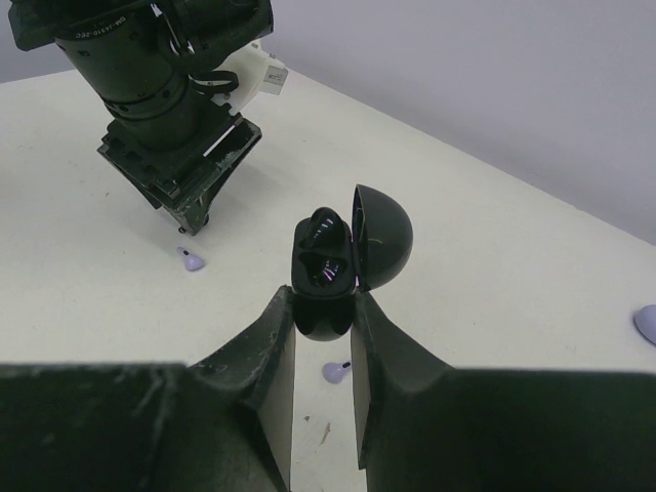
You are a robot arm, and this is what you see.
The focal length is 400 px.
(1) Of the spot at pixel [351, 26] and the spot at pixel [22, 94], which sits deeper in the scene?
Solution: The spot at pixel [351, 26] lies farther out.
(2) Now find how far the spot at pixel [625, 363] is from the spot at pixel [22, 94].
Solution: Close to 29.6 inches.
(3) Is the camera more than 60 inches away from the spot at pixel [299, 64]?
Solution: No.
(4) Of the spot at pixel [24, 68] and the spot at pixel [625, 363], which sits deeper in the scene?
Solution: The spot at pixel [24, 68] is more distant.
